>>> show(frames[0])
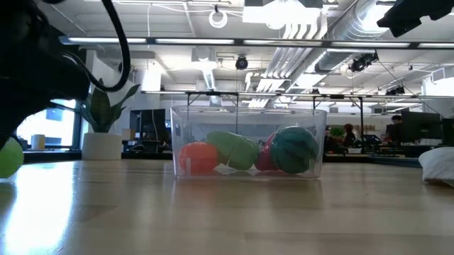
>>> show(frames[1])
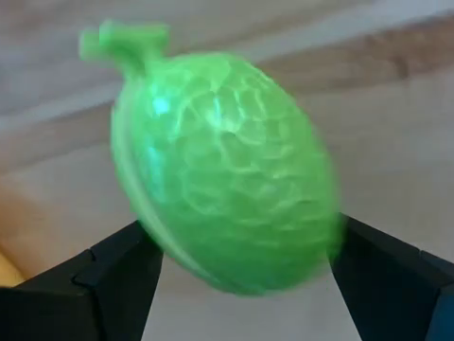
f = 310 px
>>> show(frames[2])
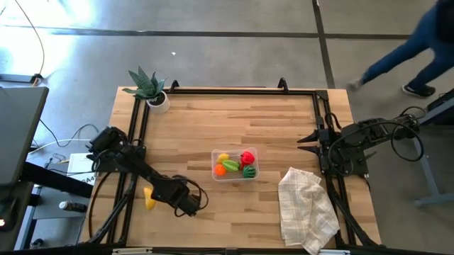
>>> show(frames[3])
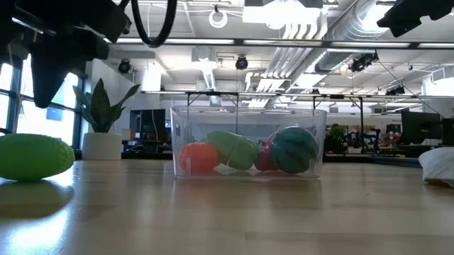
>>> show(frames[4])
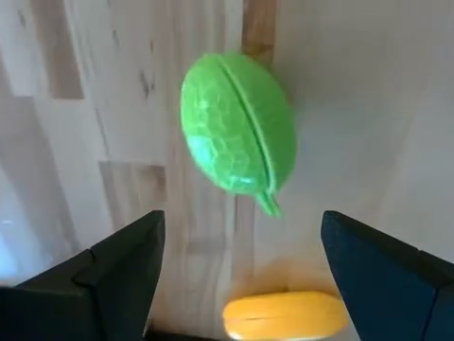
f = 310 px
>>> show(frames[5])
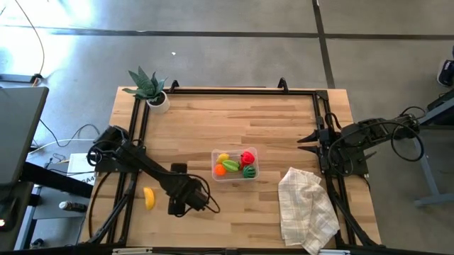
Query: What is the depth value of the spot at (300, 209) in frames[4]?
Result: 0.193 m
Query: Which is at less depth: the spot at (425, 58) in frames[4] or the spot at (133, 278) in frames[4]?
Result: The spot at (133, 278) in frames[4]
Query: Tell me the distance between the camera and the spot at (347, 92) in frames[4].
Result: 0.153 m
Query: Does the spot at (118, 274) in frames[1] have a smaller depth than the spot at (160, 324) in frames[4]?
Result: Yes
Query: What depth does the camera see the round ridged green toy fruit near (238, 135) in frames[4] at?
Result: 0.122 m
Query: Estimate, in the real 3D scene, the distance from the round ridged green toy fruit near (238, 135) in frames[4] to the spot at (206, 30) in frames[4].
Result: 0.060 m
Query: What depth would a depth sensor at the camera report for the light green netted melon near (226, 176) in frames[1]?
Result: 0.073 m
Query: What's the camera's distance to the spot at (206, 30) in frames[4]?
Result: 0.146 m
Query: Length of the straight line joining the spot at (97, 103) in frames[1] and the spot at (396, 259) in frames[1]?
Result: 0.102 m
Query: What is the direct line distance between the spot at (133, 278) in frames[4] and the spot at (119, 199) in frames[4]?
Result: 0.143 m
